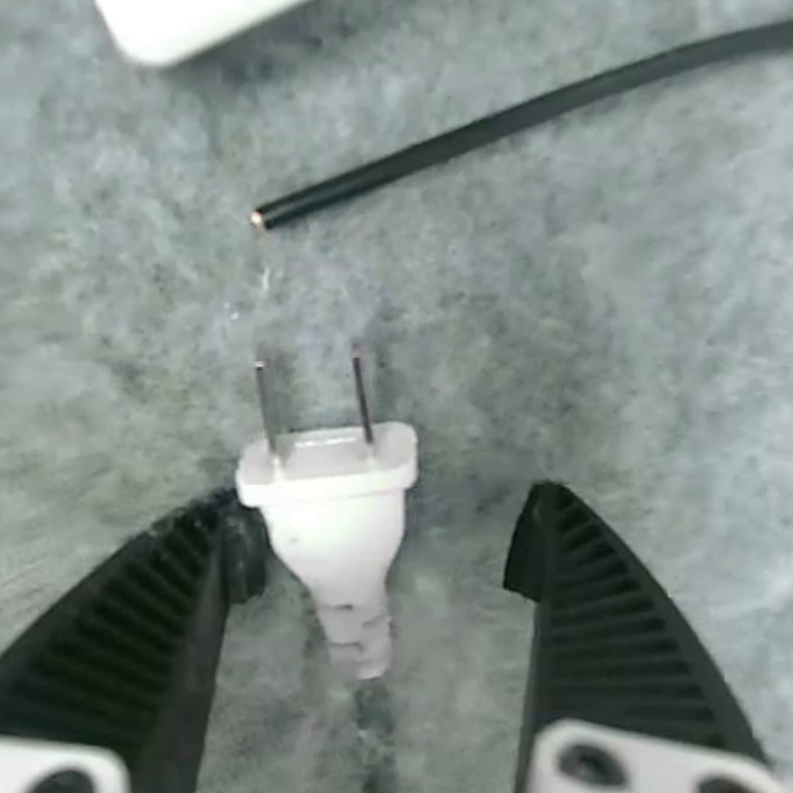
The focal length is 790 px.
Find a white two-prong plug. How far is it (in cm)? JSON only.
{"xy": [326, 487], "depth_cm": 10.8}
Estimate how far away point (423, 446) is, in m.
0.123
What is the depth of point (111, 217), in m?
0.101
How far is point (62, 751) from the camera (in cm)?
7.4
